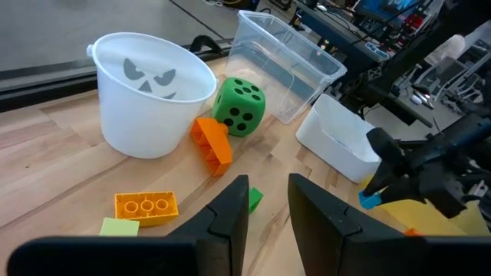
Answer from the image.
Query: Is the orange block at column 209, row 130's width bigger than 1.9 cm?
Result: yes
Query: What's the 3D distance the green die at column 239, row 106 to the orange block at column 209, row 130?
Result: 6.9 cm or so.
